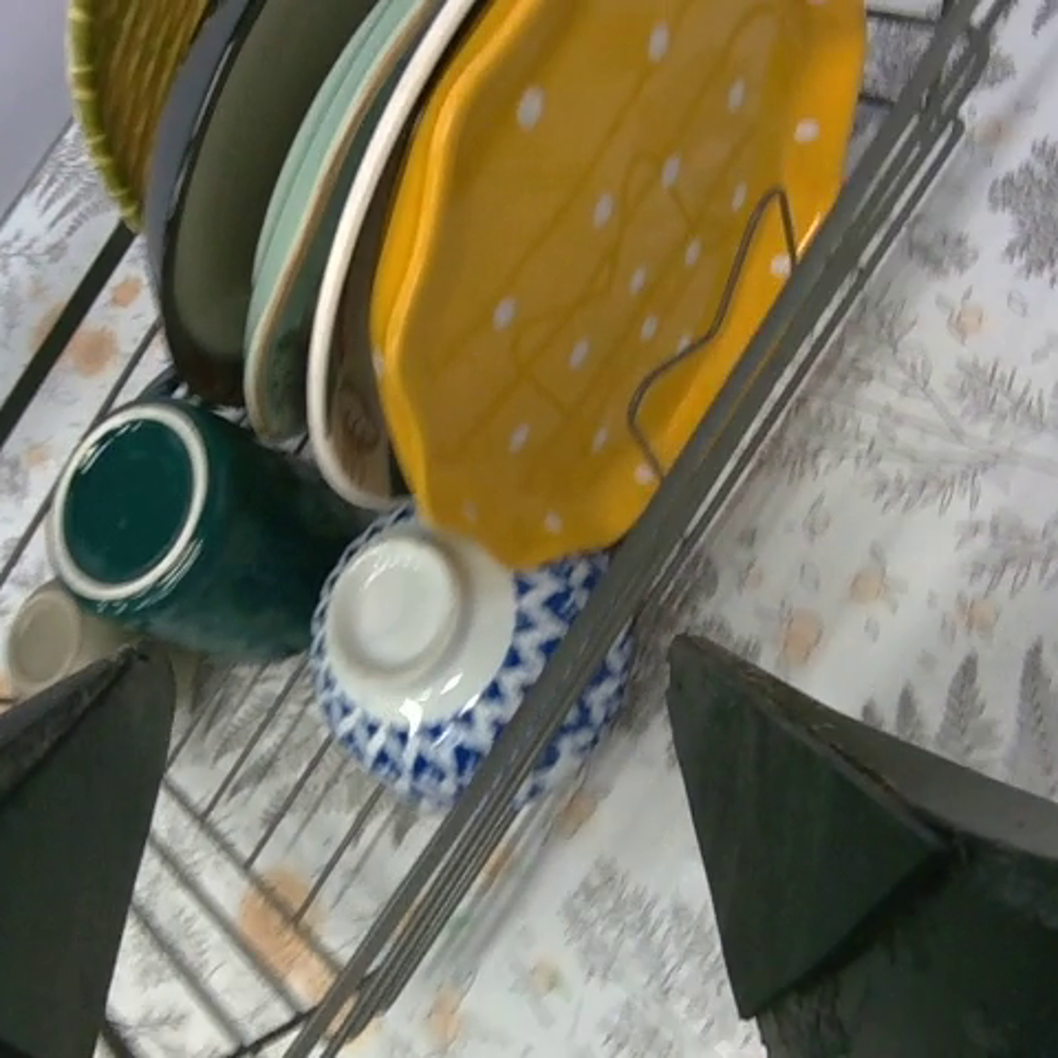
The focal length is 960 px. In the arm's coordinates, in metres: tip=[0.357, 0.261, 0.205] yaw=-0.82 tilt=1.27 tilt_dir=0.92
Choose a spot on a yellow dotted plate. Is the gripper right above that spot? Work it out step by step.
Yellow dotted plate: at (624, 115)
Where the gripper would land: (714, 780)
Error right in the picture ≈ 0.025 m, after correcting for the viewing angle (in raw pixels, the point is left of the landing spot)
Error up in the picture ≈ 0.149 m
Picture right, in the arm's axes = (cos(yaw), sin(yaw)) = (cos(-0.82), sin(-0.82)) = (0.682, -0.731)
Picture up, in the arm's axes = (-sin(yaw), cos(yaw)) = (0.731, 0.682)
Move = error right * picture right + error up * picture up = 0.025 * (0.682, -0.731) + 0.149 * (0.731, 0.682) = (0.126, 0.083) m
Goal = tip + move = (0.357, 0.261) + (0.126, 0.083) = (0.483, 0.344) m
Distance to move = sqrt(0.126^2 + 0.083^2) = 0.151 m
Lined up (within 0.02 m)? 0.151 >= 0.02, so no
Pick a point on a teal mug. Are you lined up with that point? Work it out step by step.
Teal mug: at (203, 530)
Where the gripper would land: (714, 780)
Error right in the picture ≈ -0.130 m
Error up in the picture ≈ 0.075 m
Picture right, in the arm's axes = (cos(yaw), sin(yaw)) = (cos(-0.82), sin(-0.82)) = (0.682, -0.731)
Picture up, in the arm's axes = (-sin(yaw), cos(yaw)) = (0.731, 0.682)
Move = error right * picture right + error up * picture up = -0.130 * (0.682, -0.731) + 0.075 * (0.731, 0.682) = (-0.034, 0.146) m
Goal = tip + move = (0.357, 0.261) + (-0.034, 0.146) = (0.323, 0.407) m
Distance to move = sqrt((-0.034)^2 + 0.146^2) = 0.150 m
Lined up (within 0.02 m)? 0.150 >= 0.02, so no
